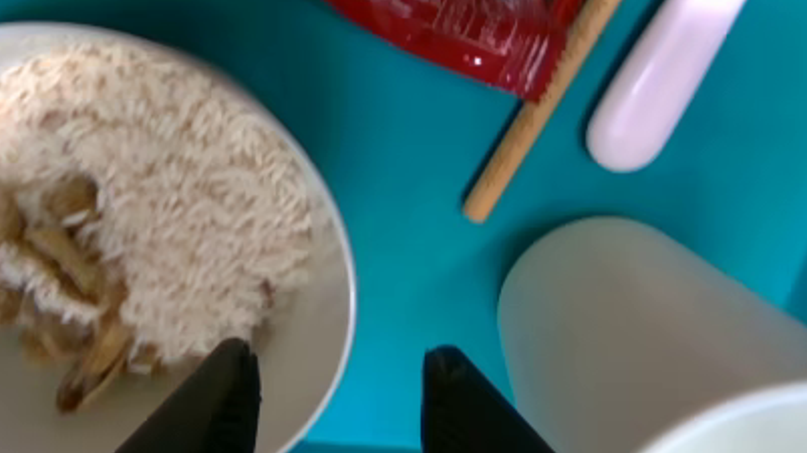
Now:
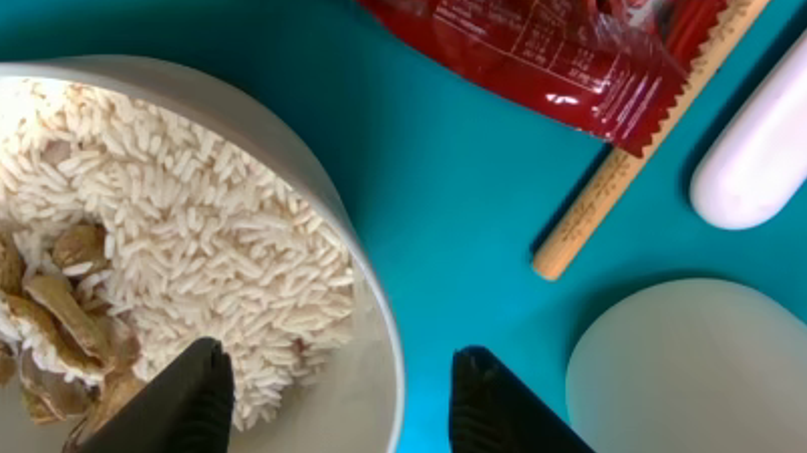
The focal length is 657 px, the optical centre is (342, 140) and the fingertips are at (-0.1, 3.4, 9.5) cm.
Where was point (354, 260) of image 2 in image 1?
[312, 207]
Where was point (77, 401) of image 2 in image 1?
[74, 341]
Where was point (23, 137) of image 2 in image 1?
[24, 108]
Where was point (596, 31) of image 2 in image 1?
out of view
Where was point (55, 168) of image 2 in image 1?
[53, 133]
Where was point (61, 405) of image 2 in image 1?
[59, 344]
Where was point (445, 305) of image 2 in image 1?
[396, 252]
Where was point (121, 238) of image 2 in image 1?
[112, 192]
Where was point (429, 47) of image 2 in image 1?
[368, 22]
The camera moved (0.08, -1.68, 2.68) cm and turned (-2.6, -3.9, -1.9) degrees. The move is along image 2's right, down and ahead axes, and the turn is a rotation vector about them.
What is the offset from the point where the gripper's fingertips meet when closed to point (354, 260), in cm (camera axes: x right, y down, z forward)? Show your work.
Same point in image 1: (312, 207)
Lens distortion: small
Corrected for the turn = (312, 207) rotated by (2.6, 3.9, 1.9) degrees = (355, 177)
Parallax in y = 177 − 260 = -83 px
Pixels from centre = 177 − 140 = 37 px
Depth = (focal length × move down − pixels from centre × move ahead) / parallax = (657 × (-1.68) − 37 × 2.68) / (-83) = (-1103.76 − 99.16) / (-83) = -1202.92 / (-83) = 14.5 cm
Right of the camera = (x − centre x) × depth / focal length = (354 − 342) × 14.5 / 657 = 0.3 cm
Down from the camera = (y − centre y) × depth / focal length = (260 − 140) × 14.5 / 657 = 2.6 cm
Offset = (right, down, depth) − fingertips = (0.3, 2.6, 14.5) − (-0.1, 3.4, 9.5) = (0.4, -0.8, 5.0) cm
Is that point where the fingertips would close? no
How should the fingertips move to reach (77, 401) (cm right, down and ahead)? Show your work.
Same point in image 1: (74, 341)
Lens distortion: small
Corrected for the turn = (74, 341) rotated by (2.6, 3.9, 1.9) degrees = (122, 296)
Parallax in y = 296 − 401 = -105 px
Pixels from centre = 296 − 140 = 156 px
Depth = (focal length × move down − pixels from centre × move ahead) / parallax = (657 × (-1.68) − 156 × 2.68) / (-105) = (-1103.76 − 418.08) / (-105) = -1521.84 / (-105) = 14.5 cm
Right of the camera = (x − centre x) × depth / focal length = (77 − 342) × 14.5 / 657 = -5.8 cm
Down from the camera = (y − centre y) × depth / focal length = (401 − 140) × 14.5 / 657 = 5.8 cm
Offset = (right, down, depth) − fingertips = (-5.8, 5.8, 14.5) − (-0.1, 3.4, 9.5) = (-5.7, 2.4, 5.0) cm
Is that point where the fingertips would close? no
